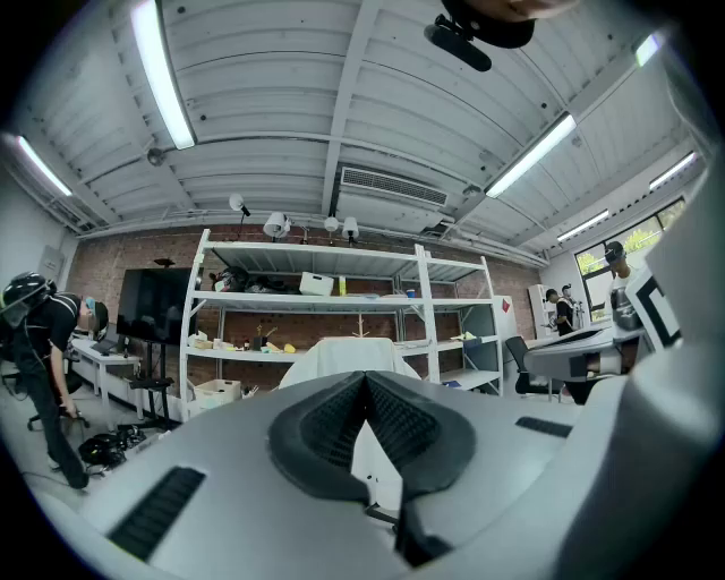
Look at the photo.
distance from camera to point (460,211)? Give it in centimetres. Looks like 216.6 cm.
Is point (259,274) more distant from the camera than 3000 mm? no
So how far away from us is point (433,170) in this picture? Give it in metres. Its depth is about 1.635 m.
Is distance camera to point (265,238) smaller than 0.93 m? no
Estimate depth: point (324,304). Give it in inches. 50.4 in or so.
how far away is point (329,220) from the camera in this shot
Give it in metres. Looks like 1.455 m.
